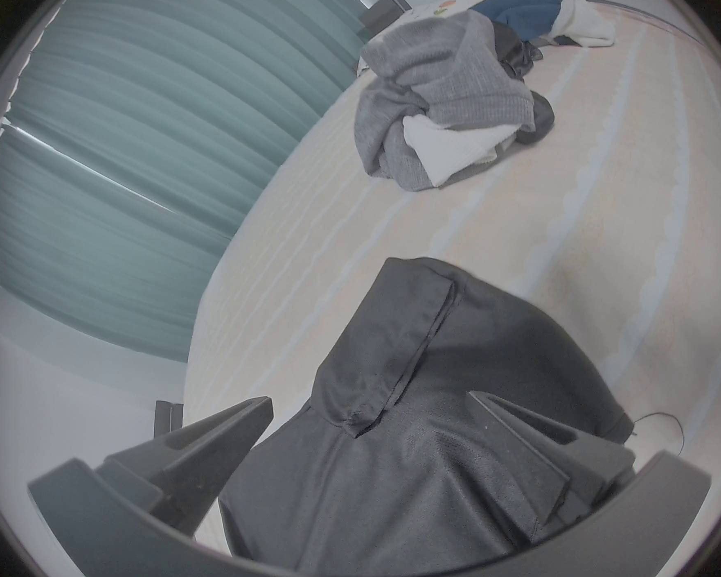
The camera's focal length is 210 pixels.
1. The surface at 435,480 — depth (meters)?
Around 0.097 meters.
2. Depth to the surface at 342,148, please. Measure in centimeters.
Around 41.1 centimeters.
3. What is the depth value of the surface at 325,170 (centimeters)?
Around 41.8 centimeters.
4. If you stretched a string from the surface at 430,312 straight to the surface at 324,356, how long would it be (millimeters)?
Around 126 millimeters.
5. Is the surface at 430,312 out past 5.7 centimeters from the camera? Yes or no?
Yes.
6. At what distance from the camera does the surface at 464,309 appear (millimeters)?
Around 130 millimeters.
